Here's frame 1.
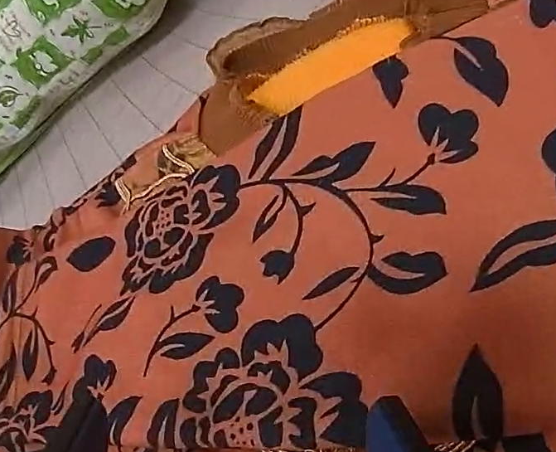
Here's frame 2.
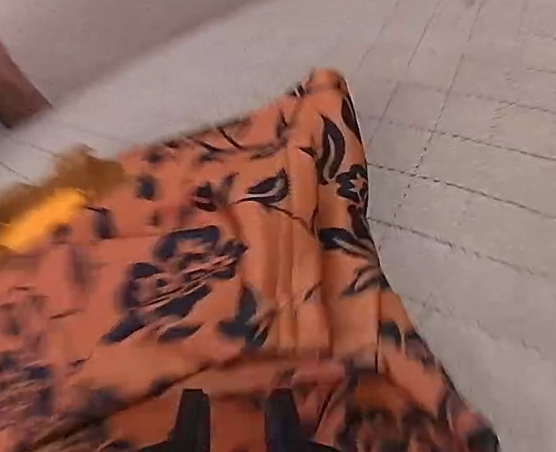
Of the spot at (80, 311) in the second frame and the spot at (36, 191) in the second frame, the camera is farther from the spot at (36, 191) in the second frame.
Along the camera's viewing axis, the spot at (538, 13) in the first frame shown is 16.2 centimeters out.
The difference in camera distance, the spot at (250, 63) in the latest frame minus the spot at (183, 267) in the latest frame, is 14.4 centimeters.
